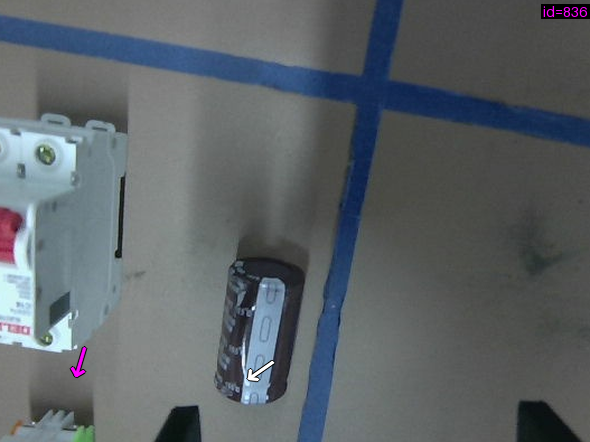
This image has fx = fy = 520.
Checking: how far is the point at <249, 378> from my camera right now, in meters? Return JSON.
{"value_m": 0.194}
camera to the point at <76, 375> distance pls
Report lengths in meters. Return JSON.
{"value_m": 0.238}
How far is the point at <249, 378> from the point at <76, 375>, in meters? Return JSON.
{"value_m": 0.093}
